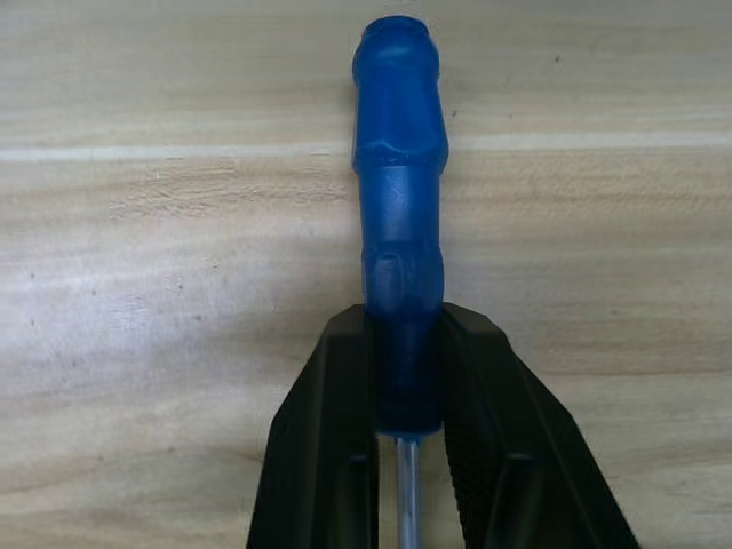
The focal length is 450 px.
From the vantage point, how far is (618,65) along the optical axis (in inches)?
4.54

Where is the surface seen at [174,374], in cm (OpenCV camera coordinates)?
(-4.4, 2.2, 10.3)

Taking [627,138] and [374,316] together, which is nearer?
[374,316]

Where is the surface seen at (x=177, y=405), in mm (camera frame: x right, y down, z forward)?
(-43, 29, 102)

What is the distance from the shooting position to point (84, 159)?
0.356ft

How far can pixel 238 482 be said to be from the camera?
102 millimetres

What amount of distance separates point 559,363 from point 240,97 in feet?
0.330

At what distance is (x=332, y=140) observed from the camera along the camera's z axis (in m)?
0.110

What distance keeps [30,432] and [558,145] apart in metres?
0.142

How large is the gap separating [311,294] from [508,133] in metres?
0.063

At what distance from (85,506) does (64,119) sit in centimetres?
9.1

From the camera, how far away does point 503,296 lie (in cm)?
10.7

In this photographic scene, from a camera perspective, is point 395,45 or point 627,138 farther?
point 627,138

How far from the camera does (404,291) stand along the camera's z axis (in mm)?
87

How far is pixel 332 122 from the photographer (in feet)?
0.362

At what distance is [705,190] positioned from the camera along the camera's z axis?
0.112 meters

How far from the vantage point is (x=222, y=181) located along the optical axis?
0.355ft

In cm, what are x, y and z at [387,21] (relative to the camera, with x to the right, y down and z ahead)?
(0.4, -5.2, 9.2)

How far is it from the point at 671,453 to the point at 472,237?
0.069 m

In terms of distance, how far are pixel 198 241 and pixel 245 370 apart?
0.105 feet

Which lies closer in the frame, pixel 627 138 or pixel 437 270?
pixel 437 270
